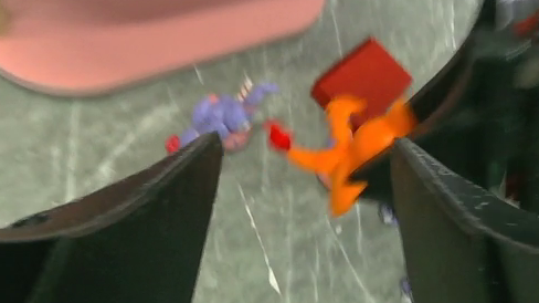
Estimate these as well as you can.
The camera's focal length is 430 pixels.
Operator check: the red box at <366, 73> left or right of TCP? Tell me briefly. right
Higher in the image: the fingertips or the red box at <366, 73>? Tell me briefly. The red box at <366, 73> is higher in the image.
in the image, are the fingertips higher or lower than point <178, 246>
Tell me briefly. In the image, the fingertips appear higher than point <178, 246>.
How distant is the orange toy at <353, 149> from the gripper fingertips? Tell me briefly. Close to 9.2 centimeters.
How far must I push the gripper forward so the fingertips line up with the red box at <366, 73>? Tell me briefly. Close to 28.5 centimeters.
